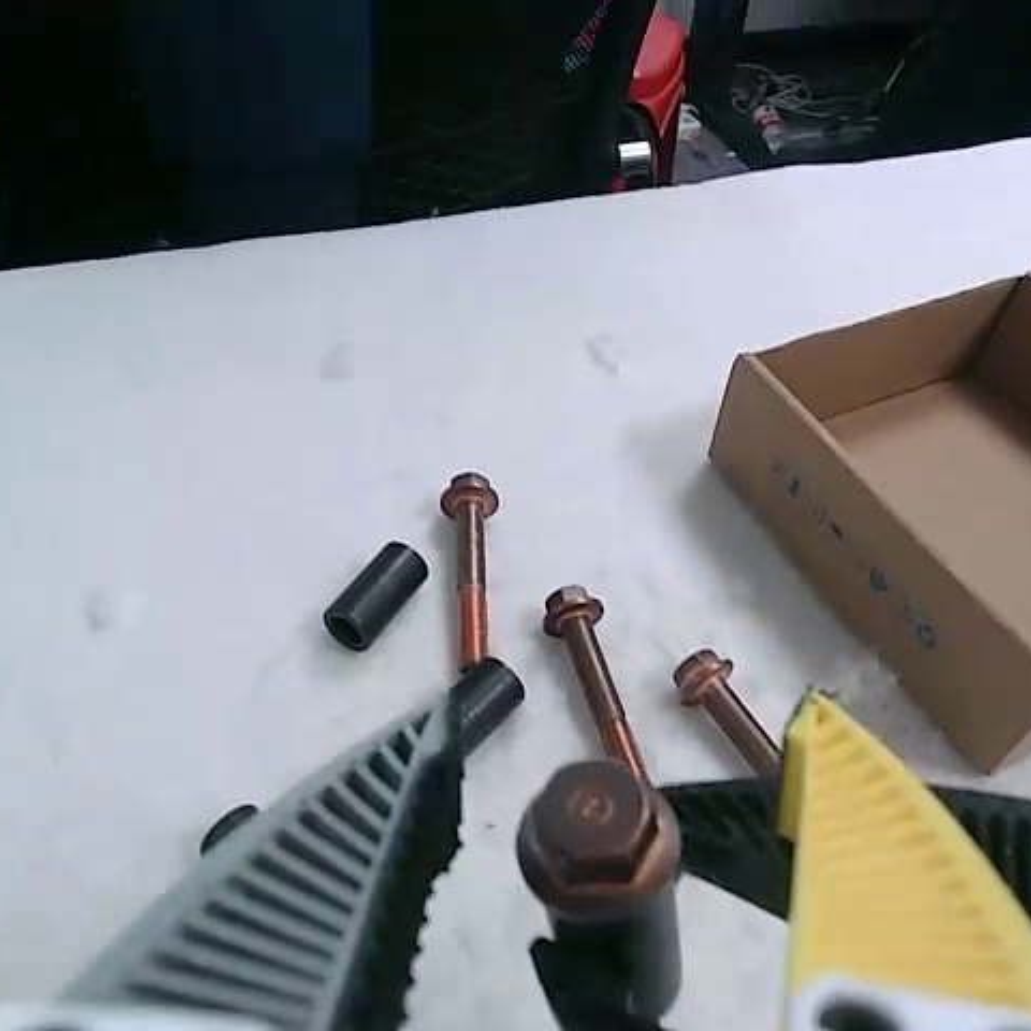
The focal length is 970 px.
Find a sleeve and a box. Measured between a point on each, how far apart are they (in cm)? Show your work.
Sleeve: pixel (372, 596), depth ~ 30.5 cm
Box: pixel (870, 583), depth ~ 31.2 cm
Offset across the image ~ 15.9 cm
Depth offset = 31.2 - 30.5 = 0.7 cm
Distance = sqrt(offset across the image**2 + depth offset**2) = sqrt(15.9**2 + 0.7**2) = 15.9 cm
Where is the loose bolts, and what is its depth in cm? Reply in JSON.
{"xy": [591, 669], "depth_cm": 29.8}
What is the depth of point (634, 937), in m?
0.130
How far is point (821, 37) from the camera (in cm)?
248.2
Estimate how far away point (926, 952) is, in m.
0.082
